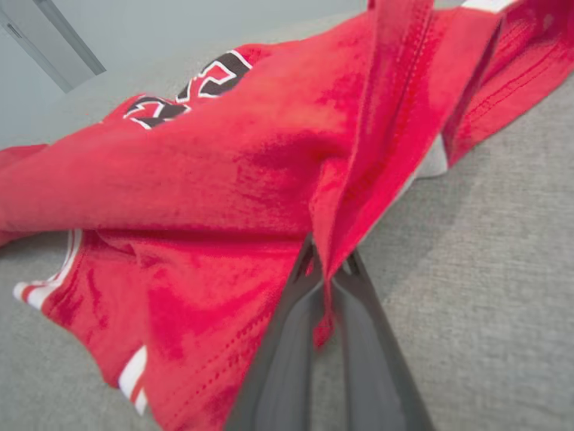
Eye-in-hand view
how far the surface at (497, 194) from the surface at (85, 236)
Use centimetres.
about 20.3 cm

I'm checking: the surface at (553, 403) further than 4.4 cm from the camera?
yes

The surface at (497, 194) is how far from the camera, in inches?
about 4.0 in

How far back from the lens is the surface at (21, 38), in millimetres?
about 768 mm

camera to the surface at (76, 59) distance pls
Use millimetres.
about 911 mm

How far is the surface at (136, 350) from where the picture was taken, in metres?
about 0.115 m

